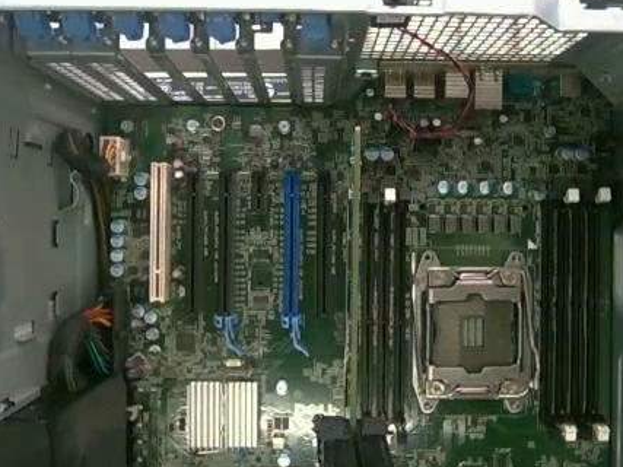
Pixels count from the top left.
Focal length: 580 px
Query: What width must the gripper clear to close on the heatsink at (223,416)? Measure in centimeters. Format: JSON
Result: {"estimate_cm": 4.5}
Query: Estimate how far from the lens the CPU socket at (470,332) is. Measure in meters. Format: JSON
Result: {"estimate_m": 0.364}
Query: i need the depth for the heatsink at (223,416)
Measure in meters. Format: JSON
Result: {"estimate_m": 0.360}
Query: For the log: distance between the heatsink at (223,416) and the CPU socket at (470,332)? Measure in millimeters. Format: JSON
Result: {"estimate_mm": 164}
